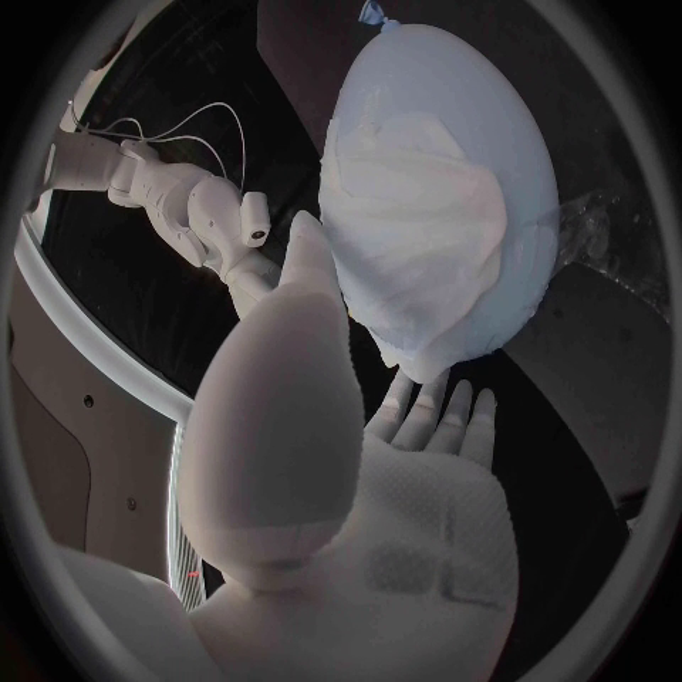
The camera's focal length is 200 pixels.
- the surface at (223, 333) distance to camera (inches): 39.2
